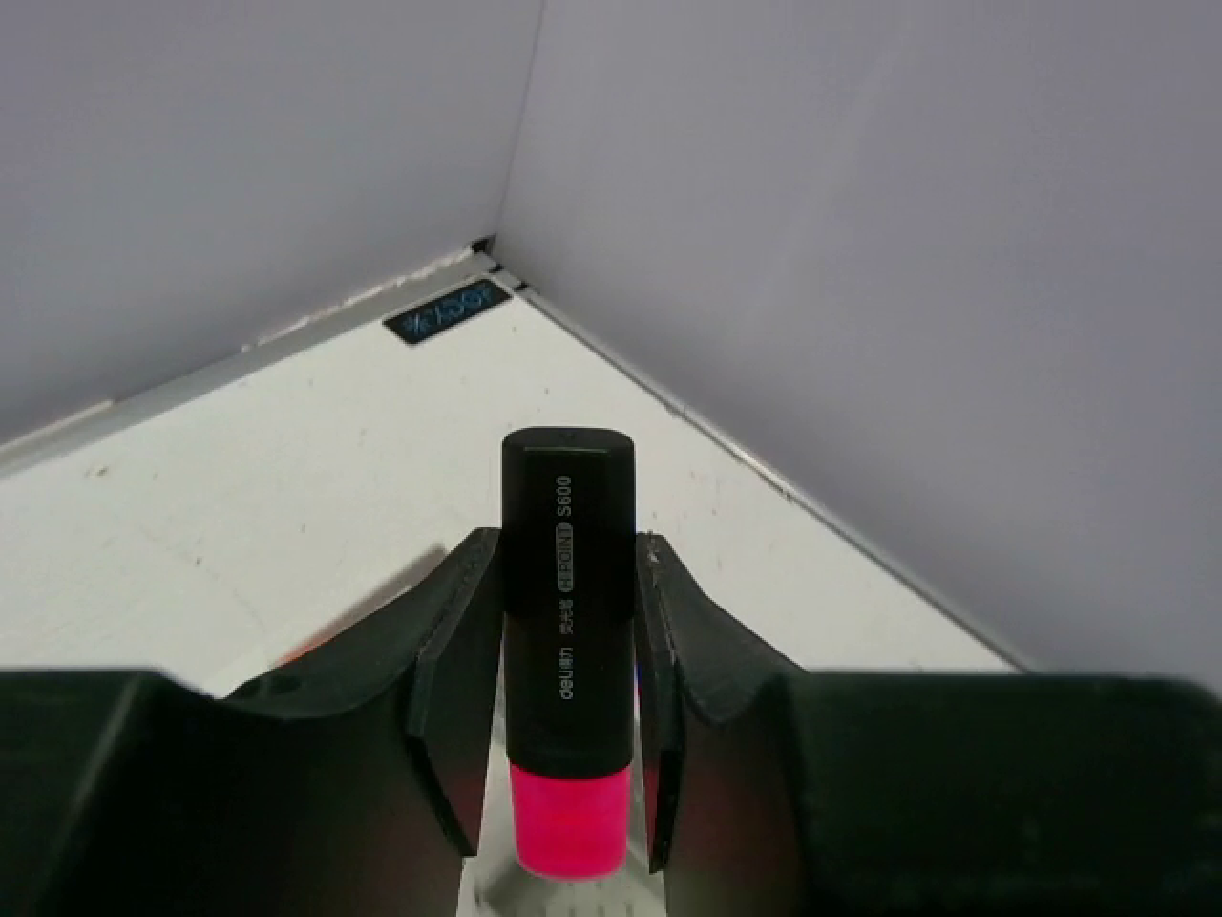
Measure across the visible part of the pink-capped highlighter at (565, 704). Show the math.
True span ≈ 9.2 cm
Edge pixels: (564, 879), (569, 428)
Span in pixels = √((569 - 564)² + (879 - 428)²) = 451 px
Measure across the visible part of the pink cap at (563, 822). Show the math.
True span ≈ 2.3 cm
Edge pixels: (514, 821), (627, 825)
Span in pixels = √((627 - 514)² + (825 - 821)²) = 113 px
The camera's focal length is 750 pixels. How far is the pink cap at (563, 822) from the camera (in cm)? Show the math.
Distance = focal length · true span / span in pixels = 750 · 2.3 / 113 = 15.3 cm
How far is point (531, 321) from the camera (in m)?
0.59
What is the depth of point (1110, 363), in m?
0.43
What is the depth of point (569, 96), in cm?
56.0
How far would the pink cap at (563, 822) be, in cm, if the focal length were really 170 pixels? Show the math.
Distance = focal length · true span / span in pixels = 170 · 2.3 / 113 = 3.5 cm
